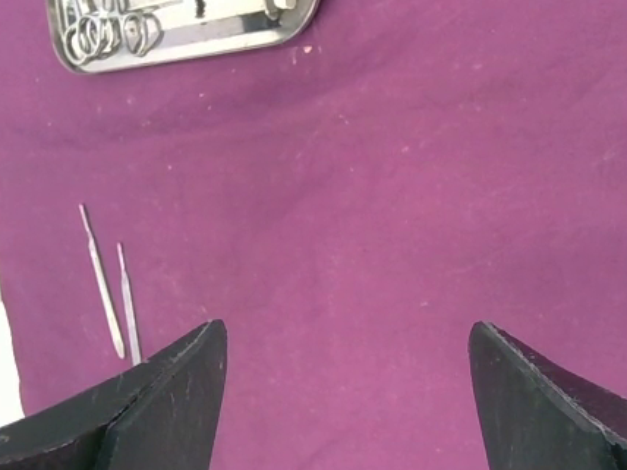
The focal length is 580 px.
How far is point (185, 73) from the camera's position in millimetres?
388

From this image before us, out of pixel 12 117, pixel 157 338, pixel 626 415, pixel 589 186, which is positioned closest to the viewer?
pixel 626 415

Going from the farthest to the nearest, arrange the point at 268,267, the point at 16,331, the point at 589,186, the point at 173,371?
the point at 16,331, the point at 268,267, the point at 589,186, the point at 173,371

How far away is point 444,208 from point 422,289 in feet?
0.157

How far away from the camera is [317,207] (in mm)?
347

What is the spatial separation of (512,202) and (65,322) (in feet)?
1.437

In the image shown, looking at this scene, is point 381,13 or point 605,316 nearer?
point 605,316

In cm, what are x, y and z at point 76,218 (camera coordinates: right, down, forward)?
(-19.8, -1.3, 49.8)

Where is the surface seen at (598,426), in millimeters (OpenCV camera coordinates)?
(39, 27, 76)

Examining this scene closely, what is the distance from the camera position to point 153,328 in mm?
471

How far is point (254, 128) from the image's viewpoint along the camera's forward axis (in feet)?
1.188

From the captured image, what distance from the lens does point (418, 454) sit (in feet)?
1.119

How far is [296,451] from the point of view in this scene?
40.3cm

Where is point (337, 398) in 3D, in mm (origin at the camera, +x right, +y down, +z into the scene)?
(16, 107, 369)

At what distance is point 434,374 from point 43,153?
1.246ft

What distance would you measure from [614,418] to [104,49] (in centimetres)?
42.3

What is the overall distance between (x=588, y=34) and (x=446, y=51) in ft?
0.215

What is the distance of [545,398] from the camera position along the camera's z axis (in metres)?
0.088

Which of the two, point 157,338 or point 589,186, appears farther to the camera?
point 157,338

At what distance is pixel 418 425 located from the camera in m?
0.337

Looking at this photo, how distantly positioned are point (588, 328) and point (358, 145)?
0.502ft

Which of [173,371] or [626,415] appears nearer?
[626,415]

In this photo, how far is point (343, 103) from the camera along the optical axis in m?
0.321
